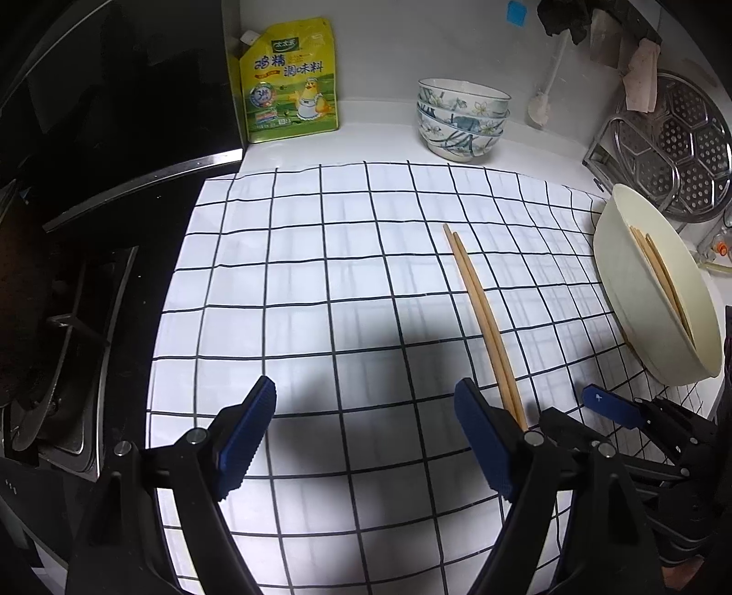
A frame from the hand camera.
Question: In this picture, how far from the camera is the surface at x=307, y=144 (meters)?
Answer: 0.315

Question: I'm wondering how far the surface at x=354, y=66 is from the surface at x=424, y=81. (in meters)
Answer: 0.103

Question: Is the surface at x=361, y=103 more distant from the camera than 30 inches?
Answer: No.

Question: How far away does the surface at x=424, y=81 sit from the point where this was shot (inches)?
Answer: 10.3

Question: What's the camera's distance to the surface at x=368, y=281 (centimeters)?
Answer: 21.2

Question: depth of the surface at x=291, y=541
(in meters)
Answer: 0.118

